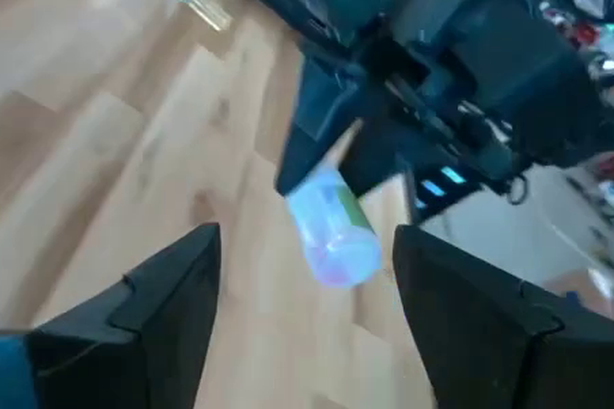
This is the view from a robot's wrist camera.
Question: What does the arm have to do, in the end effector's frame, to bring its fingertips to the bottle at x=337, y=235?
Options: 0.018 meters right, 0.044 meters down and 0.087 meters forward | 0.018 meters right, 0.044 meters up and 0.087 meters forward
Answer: 0.018 meters right, 0.044 meters down and 0.087 meters forward

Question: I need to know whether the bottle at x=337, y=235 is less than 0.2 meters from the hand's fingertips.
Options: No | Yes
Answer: Yes

